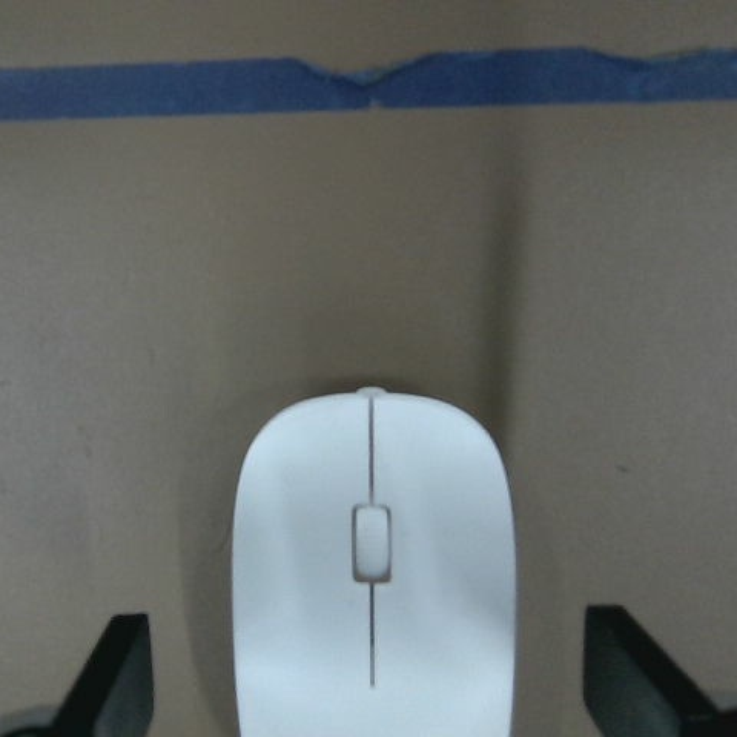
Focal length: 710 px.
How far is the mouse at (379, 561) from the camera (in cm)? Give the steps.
True span ≈ 5.7 cm
Endpoints: (232, 561), (515, 561)
Span in the image = 515 - 232 = 283 px
Depth = focal length × true span / span in the image = 710 × 5.7 / 283 = 14.3 cm
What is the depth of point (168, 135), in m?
0.143
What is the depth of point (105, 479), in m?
0.165
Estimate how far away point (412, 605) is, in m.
0.143
